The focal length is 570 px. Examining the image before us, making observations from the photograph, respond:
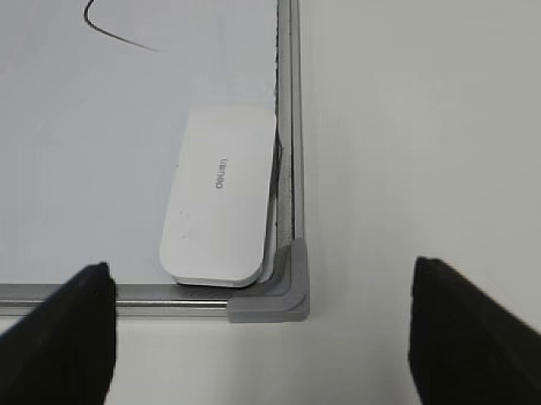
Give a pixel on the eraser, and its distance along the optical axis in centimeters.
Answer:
(219, 195), 33.6 centimeters

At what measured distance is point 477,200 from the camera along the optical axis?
0.38 m

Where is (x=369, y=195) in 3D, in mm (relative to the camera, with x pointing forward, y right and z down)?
(378, 66, -5)

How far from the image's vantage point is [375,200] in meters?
0.38

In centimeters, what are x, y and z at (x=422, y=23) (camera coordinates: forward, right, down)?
(47.3, 12.7, -15.0)

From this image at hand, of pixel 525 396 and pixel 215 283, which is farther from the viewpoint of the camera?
pixel 215 283

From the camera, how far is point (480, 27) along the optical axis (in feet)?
1.54

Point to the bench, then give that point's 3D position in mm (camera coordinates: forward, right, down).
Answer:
(447, 97), at (426, 133, -79)

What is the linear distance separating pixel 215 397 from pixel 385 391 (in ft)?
0.30

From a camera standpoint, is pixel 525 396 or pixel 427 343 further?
pixel 427 343

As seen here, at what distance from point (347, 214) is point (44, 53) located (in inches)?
11.00

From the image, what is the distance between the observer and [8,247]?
1.173 ft

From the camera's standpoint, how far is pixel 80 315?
9.9 centimetres

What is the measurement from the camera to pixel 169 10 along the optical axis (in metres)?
0.48

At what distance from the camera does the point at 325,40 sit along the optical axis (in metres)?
0.46

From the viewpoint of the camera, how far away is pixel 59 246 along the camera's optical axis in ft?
1.17

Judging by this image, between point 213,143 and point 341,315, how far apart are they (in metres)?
0.13

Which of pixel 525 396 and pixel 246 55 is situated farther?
pixel 246 55

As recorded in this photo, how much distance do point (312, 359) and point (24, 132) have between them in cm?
26.0
